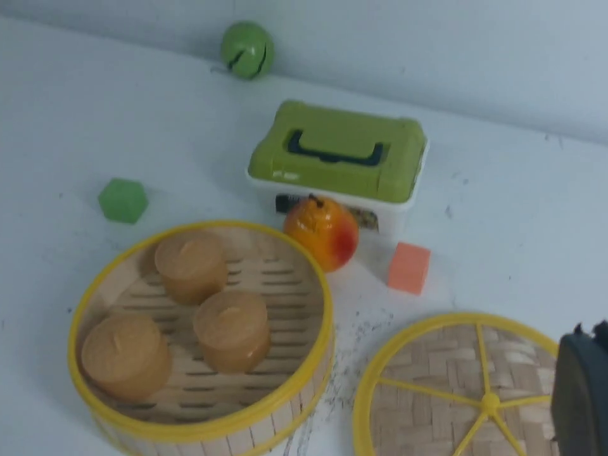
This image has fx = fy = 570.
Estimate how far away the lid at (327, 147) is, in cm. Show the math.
Actual span ≈ 17.8 cm
Edge pixels: (266, 136), (420, 164)
Span in the image = √((420 − 266)² + (164 − 136)²) = 157 px
Depth = focal length × actual span ÷ span in the image = 570 × 17.8 ÷ 157 = 64.6 cm
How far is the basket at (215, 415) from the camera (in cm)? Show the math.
Actual span ≈ 22.1 cm
Edge pixels: (69, 338), (333, 338)
Span in the image = 333 − 69 = 264 px
Depth = focal length × actual span ÷ span in the image = 570 × 22.1 ÷ 264 = 47.7 cm
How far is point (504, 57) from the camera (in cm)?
77.6
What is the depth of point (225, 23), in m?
0.872
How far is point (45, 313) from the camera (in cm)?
56.8
